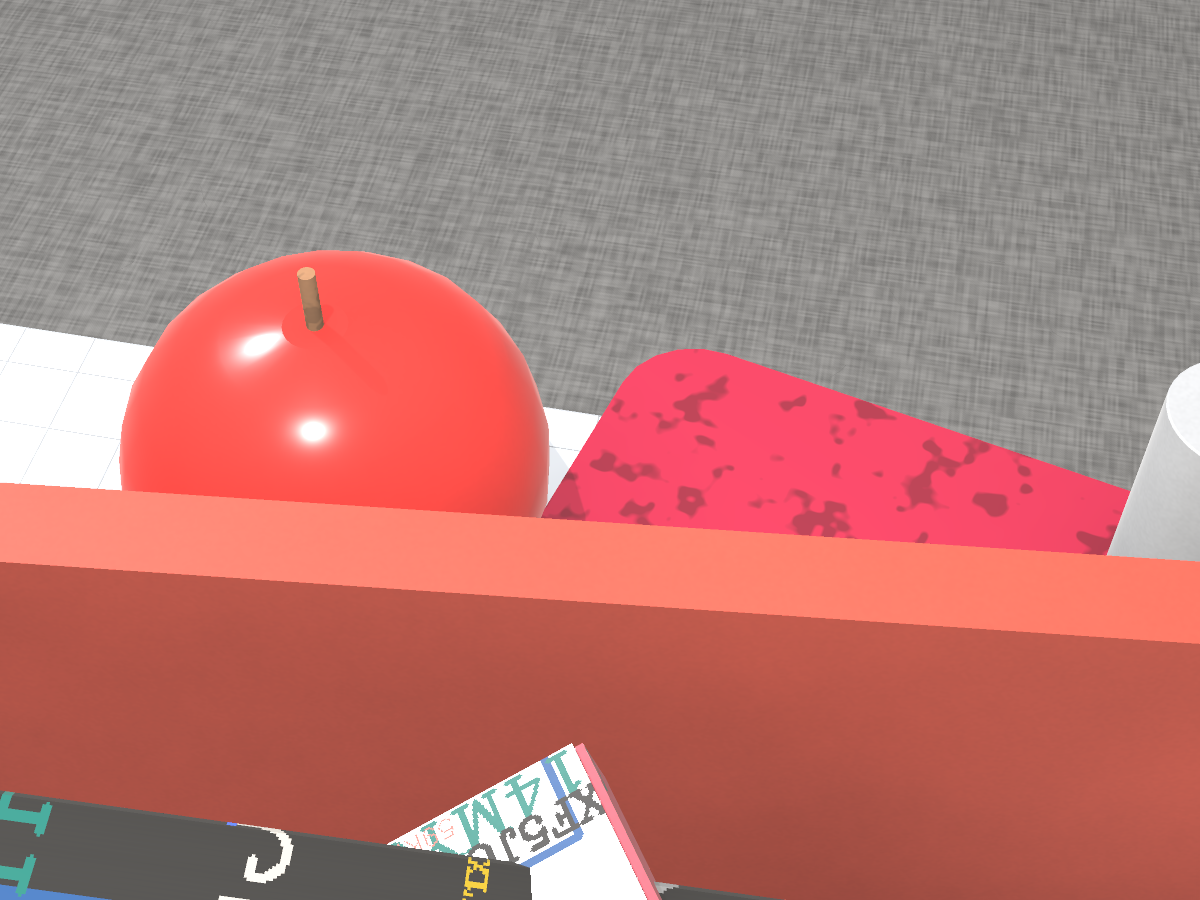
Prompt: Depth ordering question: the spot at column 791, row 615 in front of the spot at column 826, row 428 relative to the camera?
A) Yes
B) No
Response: A

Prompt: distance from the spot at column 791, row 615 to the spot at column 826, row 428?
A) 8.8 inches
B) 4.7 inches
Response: B

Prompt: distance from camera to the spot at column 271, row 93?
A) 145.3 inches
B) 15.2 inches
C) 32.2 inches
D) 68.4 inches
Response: D

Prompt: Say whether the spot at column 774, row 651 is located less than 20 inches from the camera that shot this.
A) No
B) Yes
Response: B

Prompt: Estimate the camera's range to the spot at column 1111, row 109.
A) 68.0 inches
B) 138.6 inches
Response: A

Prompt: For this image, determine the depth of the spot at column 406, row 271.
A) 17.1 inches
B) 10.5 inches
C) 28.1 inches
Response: B

